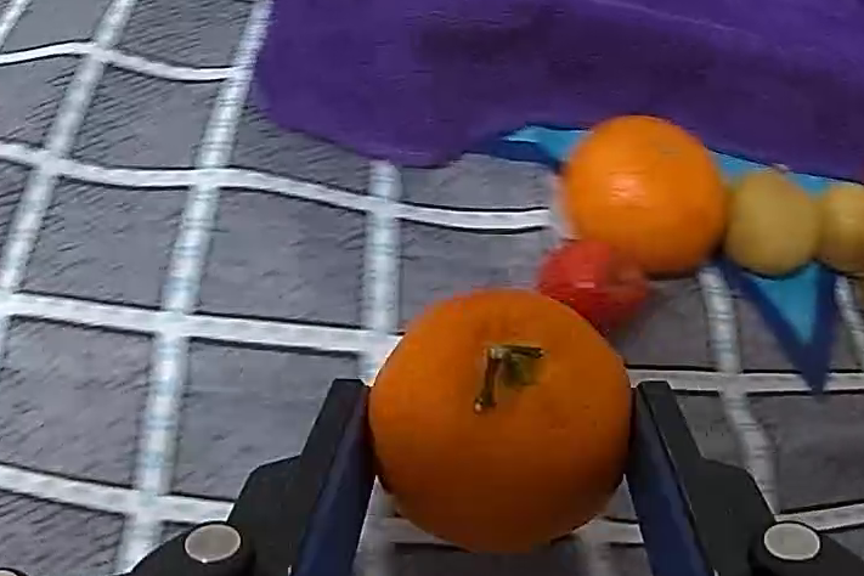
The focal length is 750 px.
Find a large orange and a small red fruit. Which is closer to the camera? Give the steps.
Large orange: pixel (501, 419), depth ~ 9.6 cm
Small red fruit: pixel (592, 282), depth ~ 15.4 cm
Compare the depths: 9.6 < 15.4
Closer: large orange
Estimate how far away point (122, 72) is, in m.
0.182
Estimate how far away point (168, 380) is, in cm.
13.4
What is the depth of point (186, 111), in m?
0.178
